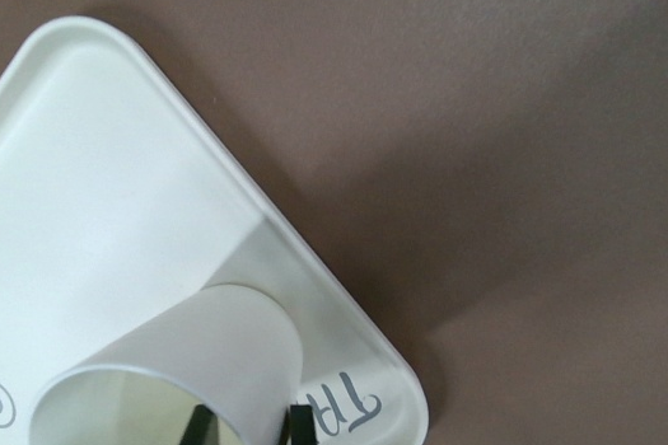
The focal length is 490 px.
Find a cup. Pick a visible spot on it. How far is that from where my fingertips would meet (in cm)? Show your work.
Where the fingertips would meet: at (251, 431), depth ≈ 16.4 cm
Cup: at (223, 351), depth ≈ 14.3 cm
Forward = object depth - fingertip depth = 14.3 - 16.4 = -2.1 cm
Right of the fingertips ≈ -0.7 cm
Down from the fingertips ≈ -3.1 cm
Total distance = √(forward² + right² + down²) = √((-2.1)² + (-0.7)² + (-3.1)²) = 3.8 cm
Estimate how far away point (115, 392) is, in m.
0.170
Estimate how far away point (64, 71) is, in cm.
19.2
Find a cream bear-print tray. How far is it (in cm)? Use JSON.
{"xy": [87, 202], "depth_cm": 20.8}
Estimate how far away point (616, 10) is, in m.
0.145
